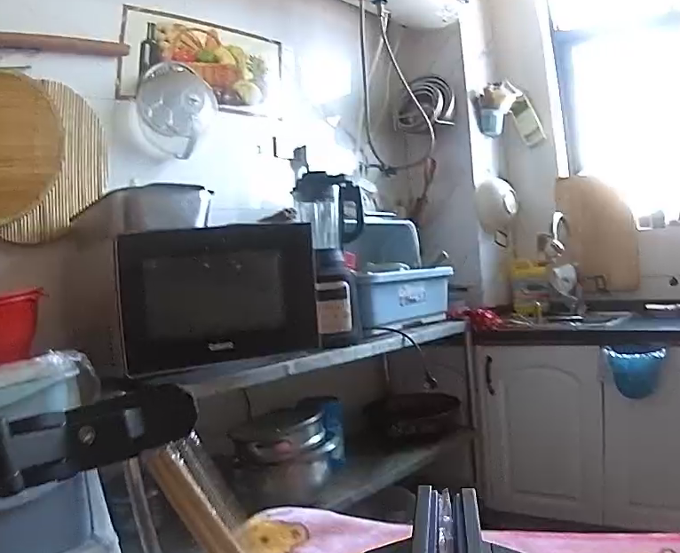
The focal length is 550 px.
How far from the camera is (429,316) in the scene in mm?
1663

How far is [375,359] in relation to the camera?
193.5cm

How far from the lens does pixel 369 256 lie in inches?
69.07

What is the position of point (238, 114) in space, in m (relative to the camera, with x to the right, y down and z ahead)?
(-0.320, -0.498, 1.600)

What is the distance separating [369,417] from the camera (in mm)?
1687

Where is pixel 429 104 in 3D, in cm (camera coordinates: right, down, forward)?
(31.5, -66.6, 200.0)

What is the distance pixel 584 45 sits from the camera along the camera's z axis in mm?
2092

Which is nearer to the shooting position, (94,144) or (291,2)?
(94,144)

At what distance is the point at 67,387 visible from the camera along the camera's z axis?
0.845m

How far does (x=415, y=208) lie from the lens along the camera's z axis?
2080 millimetres

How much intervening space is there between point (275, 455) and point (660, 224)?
1.648 m

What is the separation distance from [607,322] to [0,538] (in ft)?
5.381

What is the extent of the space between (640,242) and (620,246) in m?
0.089

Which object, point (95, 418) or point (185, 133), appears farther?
point (185, 133)

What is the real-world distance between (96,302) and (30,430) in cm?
96.4

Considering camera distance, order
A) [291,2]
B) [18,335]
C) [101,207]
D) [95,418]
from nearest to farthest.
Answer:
[95,418], [18,335], [101,207], [291,2]

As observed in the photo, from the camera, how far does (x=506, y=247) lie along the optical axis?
2151 millimetres

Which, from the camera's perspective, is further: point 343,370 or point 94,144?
point 343,370

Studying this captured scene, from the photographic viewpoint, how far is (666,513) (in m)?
1.292

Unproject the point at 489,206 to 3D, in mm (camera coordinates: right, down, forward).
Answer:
(558, -277, 2017)

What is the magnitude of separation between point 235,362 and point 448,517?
941 millimetres

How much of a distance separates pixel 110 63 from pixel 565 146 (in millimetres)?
1763

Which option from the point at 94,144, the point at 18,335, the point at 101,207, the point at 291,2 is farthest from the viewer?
the point at 291,2
